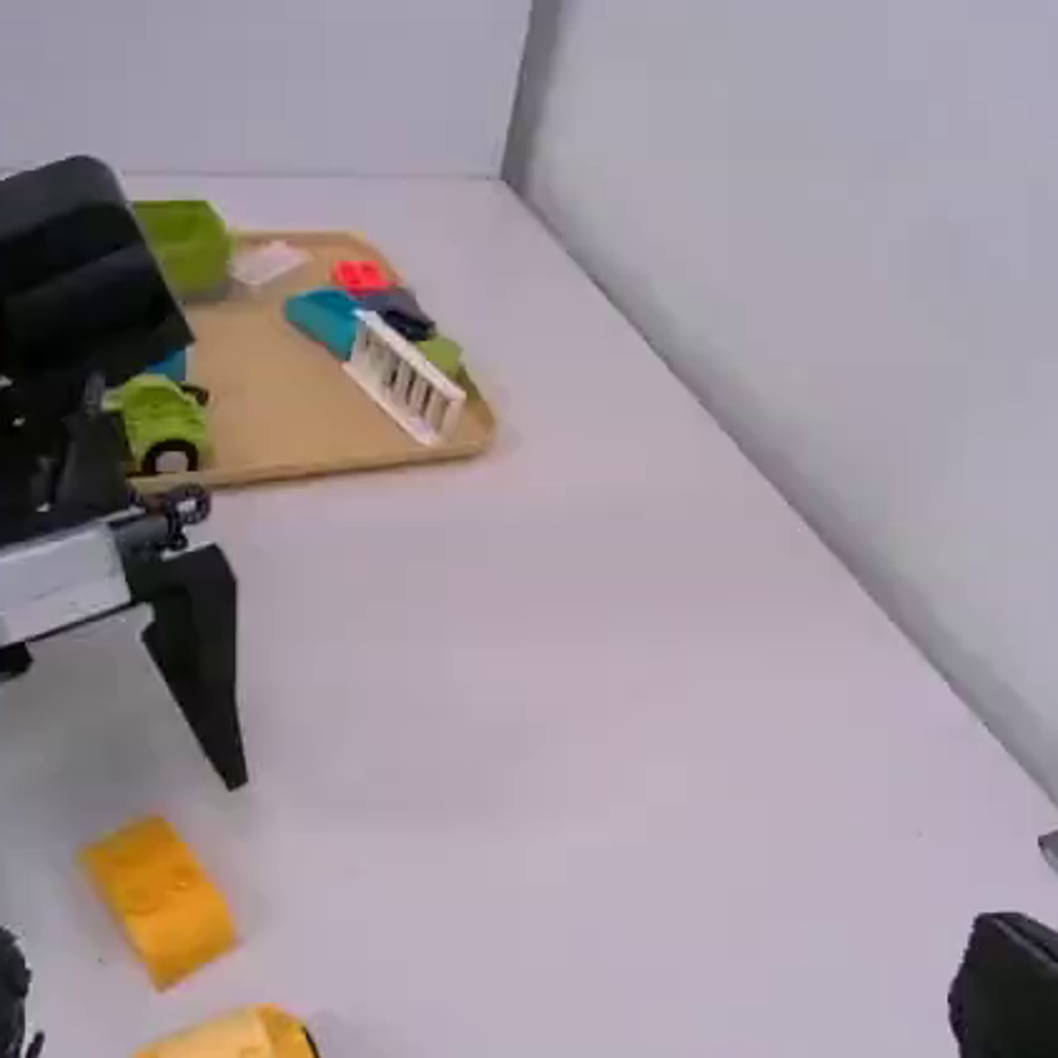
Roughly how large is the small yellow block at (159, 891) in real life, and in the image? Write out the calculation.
Physical size ~ 5.7 cm
Edge pixels: (123, 831), (203, 964)
Size in the image = sqrt((203 - 123)**2 + (964 - 831)**2) = 155 px
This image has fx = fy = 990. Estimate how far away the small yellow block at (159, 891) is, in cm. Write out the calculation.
Depth = focal length * physical size / size in the image = 990 * 5.7 / 155 = 36.4 cm
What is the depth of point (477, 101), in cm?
84.9
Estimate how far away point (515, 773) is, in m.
0.44
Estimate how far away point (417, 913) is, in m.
0.38
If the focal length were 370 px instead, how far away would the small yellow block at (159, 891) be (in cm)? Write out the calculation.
Depth = focal length * physical size / size in the image = 370 * 5.7 / 155 = 13.6 cm
